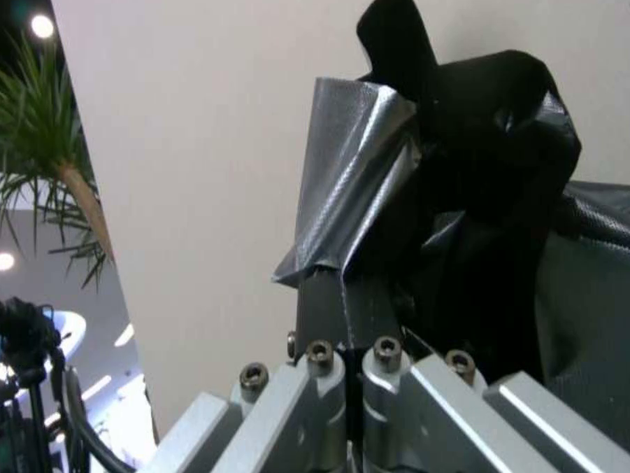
> Work out which of pixel x=262, y=116 and pixel x=179, y=209 is closer to the camera.
pixel x=262, y=116
> Work out how far pixel x=201, y=163 is from the camera's viewpoint. (Unit: centimetres)
52.7 centimetres
> Determine whether pixel x=42, y=121 is located at a distance greater than 80 centimetres from the camera.
yep
> Between pixel x=181, y=73 and pixel x=201, y=163, how far is it? (Unit: centimetres)
12.9 centimetres
> depth from camera for pixel x=168, y=404
(Unit: centimetres)
58.4 centimetres
> Looking at this photo, what's the depth of pixel x=128, y=38? (Unit: centimetres)
67.5 centimetres
